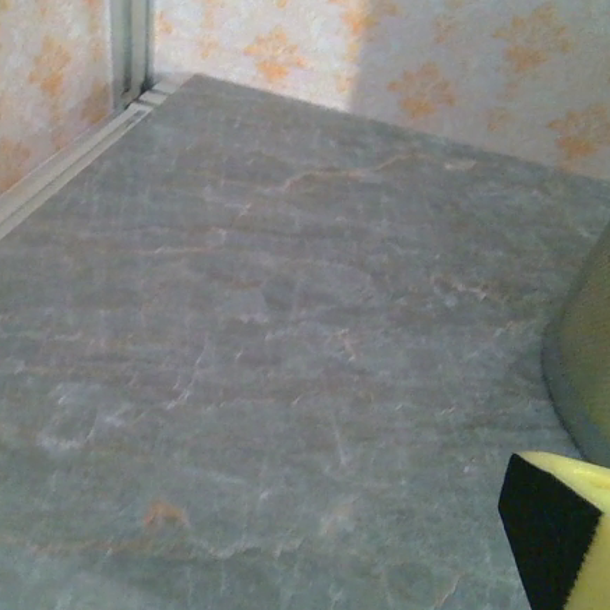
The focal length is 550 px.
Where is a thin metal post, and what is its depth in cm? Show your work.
Position in the image: (130, 14)
Opposite edges: (110, 27), (152, 27)
Size in the image = 152 - 110 = 42 px
Real size ~ 4.2 cm
Distance = focal length * real size / size in the image = 550 * 4.2 / 42 = 55.0 cm
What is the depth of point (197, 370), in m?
0.288
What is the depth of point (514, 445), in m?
0.271
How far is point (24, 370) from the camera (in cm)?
27.7
